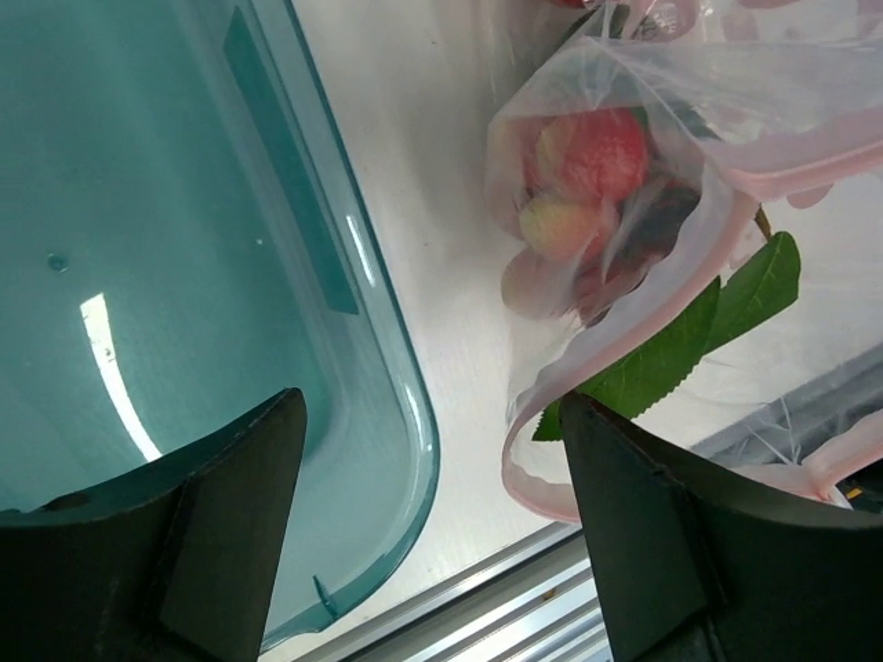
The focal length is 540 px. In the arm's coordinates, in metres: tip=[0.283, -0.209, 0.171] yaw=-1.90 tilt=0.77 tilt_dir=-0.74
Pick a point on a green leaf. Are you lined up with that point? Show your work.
Green leaf: at (762, 288)
Spot straight below the gripper: (346, 333)
Gap right in the image: about 0.114 m
Gap up in the image: about 0.032 m
Image right, in the arm's axes = (cos(yaw), sin(yaw)) = (cos(-1.90), sin(-1.90)) = (-0.323, -0.946)
Image up, in the arm's axes = (-sin(yaw), cos(yaw)) = (0.946, -0.323)
Move = gap right * image right + gap up * image up = 0.114 * (-0.323, -0.946) + 0.032 * (0.946, -0.323) = (-0.007, -0.118) m
New position = tip + move = (0.283, -0.209) + (-0.007, -0.118) = (0.276, -0.327) m
Length of the move = sqrt((-0.007)^2 + (-0.118)^2) = 0.118 m
Lined up (within 0.02 m)? 0.118 >= 0.02, so no
